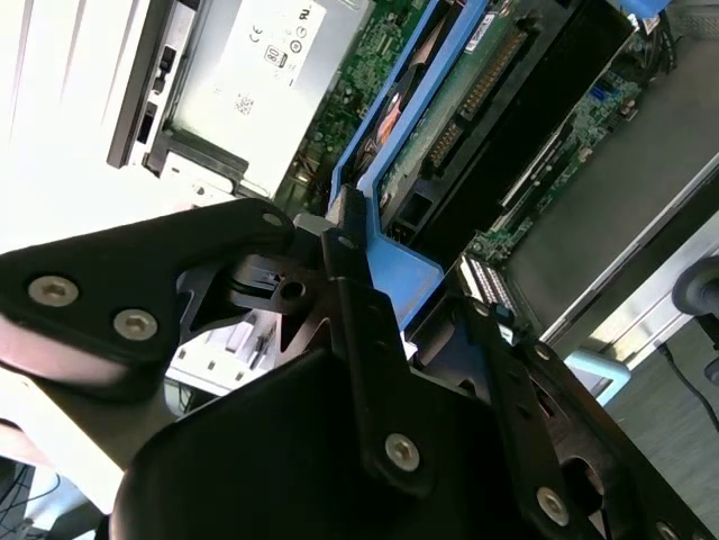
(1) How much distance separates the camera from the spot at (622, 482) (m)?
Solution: 0.089 metres
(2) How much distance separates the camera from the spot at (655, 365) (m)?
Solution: 1.738 metres
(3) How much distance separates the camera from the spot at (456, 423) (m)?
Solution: 0.082 metres
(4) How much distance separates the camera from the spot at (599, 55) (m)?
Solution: 0.113 metres
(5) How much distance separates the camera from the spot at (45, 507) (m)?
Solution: 1.875 metres
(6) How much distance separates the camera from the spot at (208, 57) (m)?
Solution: 0.255 metres
